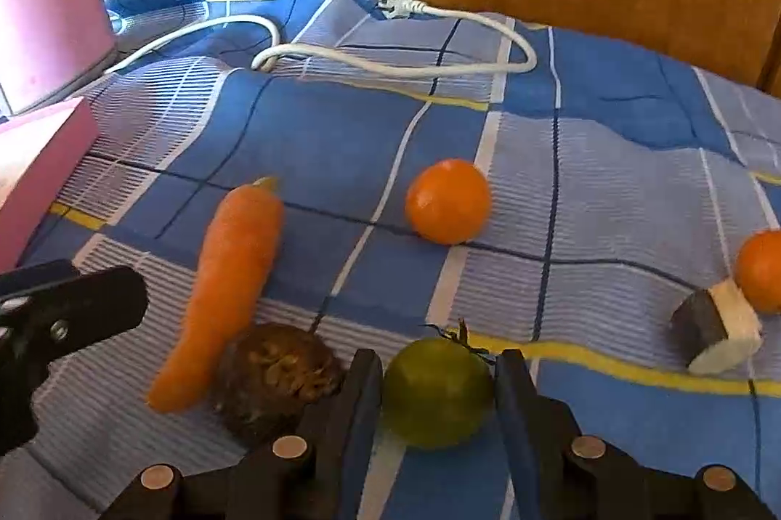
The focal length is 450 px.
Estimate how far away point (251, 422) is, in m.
0.112
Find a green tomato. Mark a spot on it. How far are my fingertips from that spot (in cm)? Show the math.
Where the fingertips would meet: pixel (440, 365), depth ≈ 12.9 cm
Green tomato: pixel (436, 386), depth ≈ 11.3 cm
Ahead = object depth - fingertip depth = 11.3 - 12.9 = -1.6 cm
Right of the fingertips ≈ -0.1 cm
Down from the fingertips ≈ 0.1 cm
Distance = √(ahead² + right² + down²) = √((-1.6)² + (-0.1)² + 0.1²) = 1.6 cm
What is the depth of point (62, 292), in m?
0.081
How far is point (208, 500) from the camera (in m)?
0.064
